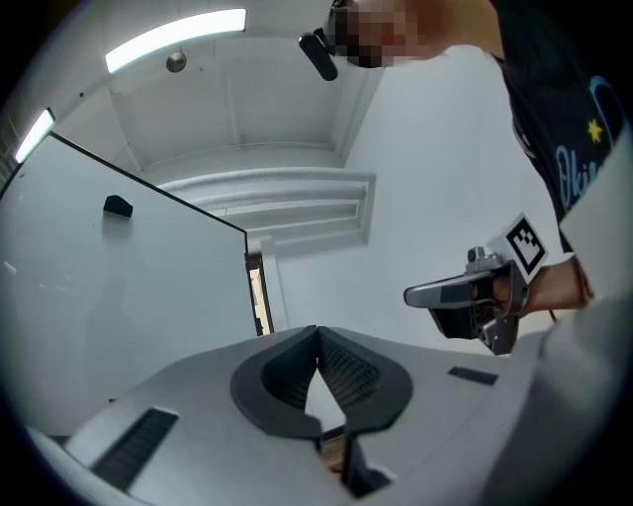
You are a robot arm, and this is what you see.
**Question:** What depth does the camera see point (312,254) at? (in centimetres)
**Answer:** 135.6 centimetres

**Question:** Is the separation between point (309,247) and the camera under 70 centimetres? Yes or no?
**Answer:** no

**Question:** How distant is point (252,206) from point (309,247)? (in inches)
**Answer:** 24.9 inches

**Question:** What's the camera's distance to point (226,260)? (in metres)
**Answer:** 0.737 metres

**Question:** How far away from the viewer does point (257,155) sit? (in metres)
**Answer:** 1.624 metres

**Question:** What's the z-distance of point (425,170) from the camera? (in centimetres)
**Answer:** 74.1 centimetres

